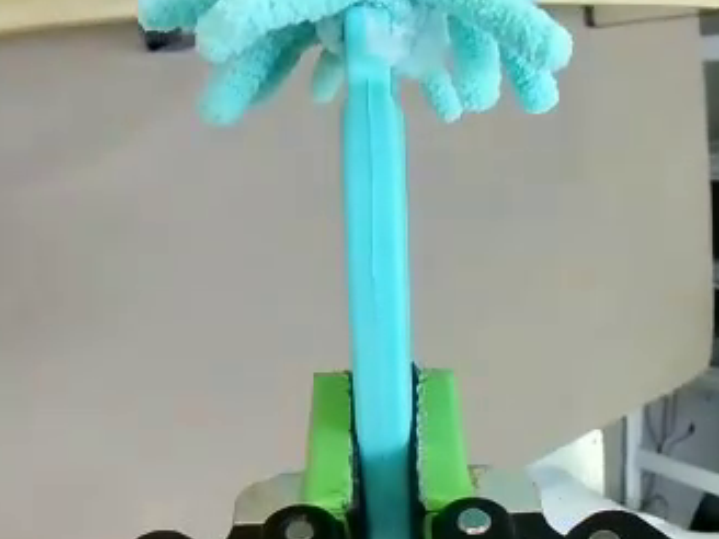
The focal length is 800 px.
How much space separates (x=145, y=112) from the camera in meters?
0.494

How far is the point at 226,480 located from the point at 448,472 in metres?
0.469

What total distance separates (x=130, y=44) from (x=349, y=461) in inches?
16.61

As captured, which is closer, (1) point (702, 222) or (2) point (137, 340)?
(2) point (137, 340)

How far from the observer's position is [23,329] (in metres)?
0.470

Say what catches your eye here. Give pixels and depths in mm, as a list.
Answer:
- handle (378,310): 126 mm

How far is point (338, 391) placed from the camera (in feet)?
0.456

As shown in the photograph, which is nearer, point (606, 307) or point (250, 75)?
point (250, 75)

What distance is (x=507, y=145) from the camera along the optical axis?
661 millimetres

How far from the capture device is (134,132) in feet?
1.613

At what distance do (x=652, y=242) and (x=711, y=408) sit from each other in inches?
76.42

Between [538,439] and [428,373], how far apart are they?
62.5 centimetres

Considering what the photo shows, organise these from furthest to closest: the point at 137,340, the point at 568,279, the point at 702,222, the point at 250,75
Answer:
the point at 702,222 → the point at 568,279 → the point at 137,340 → the point at 250,75

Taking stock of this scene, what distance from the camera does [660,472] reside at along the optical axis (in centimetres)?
222.0

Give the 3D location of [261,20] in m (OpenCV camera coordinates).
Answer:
(-0.013, -0.033, 0.101)

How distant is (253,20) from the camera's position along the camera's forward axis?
0.332 feet

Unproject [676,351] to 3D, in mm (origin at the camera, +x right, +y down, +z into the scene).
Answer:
(351, 94, 836)

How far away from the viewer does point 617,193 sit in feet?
2.448
